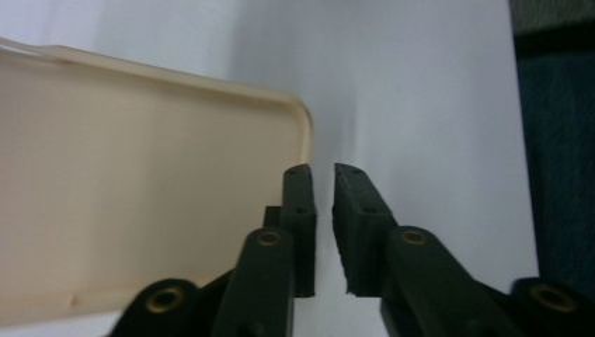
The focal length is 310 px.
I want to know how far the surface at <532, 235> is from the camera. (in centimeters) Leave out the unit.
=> 13.4
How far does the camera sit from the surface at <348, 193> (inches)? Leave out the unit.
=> 3.3
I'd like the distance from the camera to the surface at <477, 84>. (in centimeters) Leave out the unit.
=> 15.6
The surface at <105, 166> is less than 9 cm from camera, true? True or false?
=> False
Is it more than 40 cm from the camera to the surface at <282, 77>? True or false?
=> False
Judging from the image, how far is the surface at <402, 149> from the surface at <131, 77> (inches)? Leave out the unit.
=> 5.3
